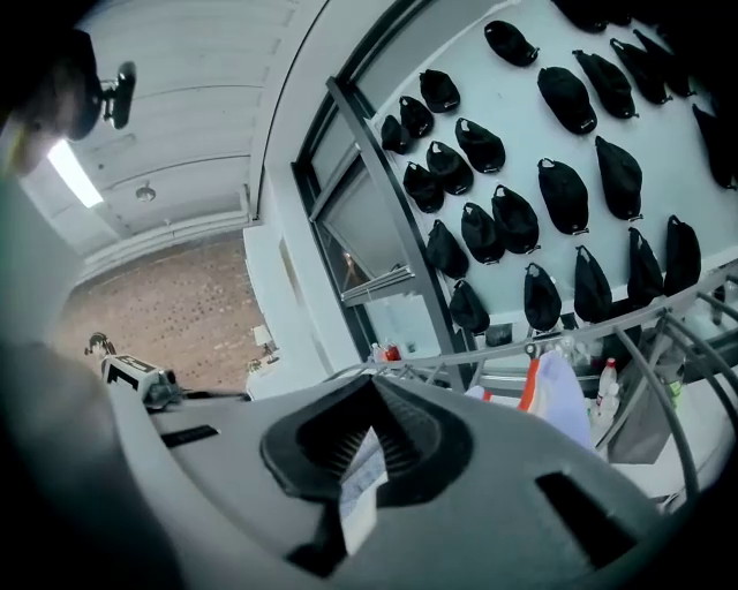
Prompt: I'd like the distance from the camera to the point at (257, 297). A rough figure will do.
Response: Around 195 centimetres.

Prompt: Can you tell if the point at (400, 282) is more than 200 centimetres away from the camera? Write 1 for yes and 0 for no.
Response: 0

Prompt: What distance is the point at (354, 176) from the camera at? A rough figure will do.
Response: Around 105 centimetres.

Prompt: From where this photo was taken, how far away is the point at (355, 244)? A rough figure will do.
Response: Around 148 centimetres.

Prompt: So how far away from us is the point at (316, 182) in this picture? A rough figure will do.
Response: Around 158 centimetres.

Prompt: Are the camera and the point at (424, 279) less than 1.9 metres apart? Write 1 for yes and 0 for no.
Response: 1

